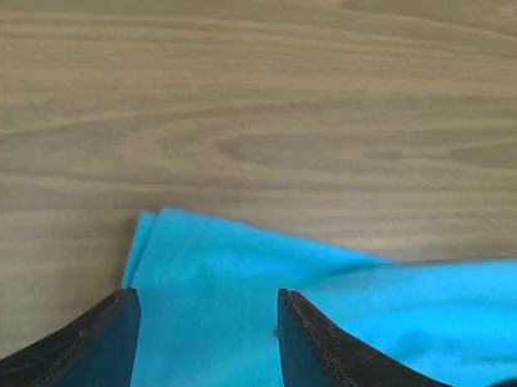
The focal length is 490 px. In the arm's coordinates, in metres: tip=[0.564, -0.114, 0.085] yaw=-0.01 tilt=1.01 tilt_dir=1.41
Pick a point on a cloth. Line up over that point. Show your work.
Cloth: at (474, 325)
Where the gripper would land: (183, 298)
Gap right in the image ≈ 0.139 m
Gap up in the image ≈ -0.015 m
Image right, in the arm's axes = (cos(yaw), sin(yaw)) = (cos(-0.01), sin(-0.01)) = (1.000, -0.010)
Image up, in the arm's axes = (-sin(yaw), cos(yaw)) = (0.010, 1.000)
Move = gap right · image right + gap up · image up = 0.139 · (1.000, -0.010) + (-0.015) · (0.010, 1.000) = (0.139, -0.016) m
Target = tip + move = (0.564, -0.114) + (0.139, -0.016) = (0.703, -0.130) m
Length of the move = √(0.139² + (-0.016)²) = 0.140 m
Lined up already (within 0.02 m)? 0.140 ≥ 0.02, so no
